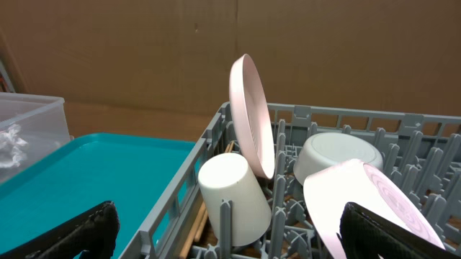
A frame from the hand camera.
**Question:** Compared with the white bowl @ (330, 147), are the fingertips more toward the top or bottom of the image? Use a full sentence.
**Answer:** The fingertips are closer to the bottom edge than the white bowl @ (330, 147).

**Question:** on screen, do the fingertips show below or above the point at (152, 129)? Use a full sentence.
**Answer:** In the image, the fingertips are below the point at (152, 129).

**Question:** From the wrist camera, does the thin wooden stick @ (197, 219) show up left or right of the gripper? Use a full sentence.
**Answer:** From the hand's current position, the thin wooden stick @ (197, 219) is to the left.

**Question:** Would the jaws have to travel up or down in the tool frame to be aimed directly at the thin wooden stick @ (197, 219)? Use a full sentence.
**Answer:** For pointing at the thin wooden stick @ (197, 219), the required vertical shift in gripper coordinates is down.

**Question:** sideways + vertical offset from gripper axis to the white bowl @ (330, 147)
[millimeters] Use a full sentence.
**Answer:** To line the gripper up with the white bowl @ (330, 147) in its own frame, it should move 134 mm to the right and 81 mm down.

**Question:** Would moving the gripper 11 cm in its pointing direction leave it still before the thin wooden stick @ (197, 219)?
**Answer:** yes

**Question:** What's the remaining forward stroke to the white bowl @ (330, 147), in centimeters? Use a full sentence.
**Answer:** Moving straight along its axis, the tool tip reaches the level of the white bowl @ (330, 147) after 20.0 cm.

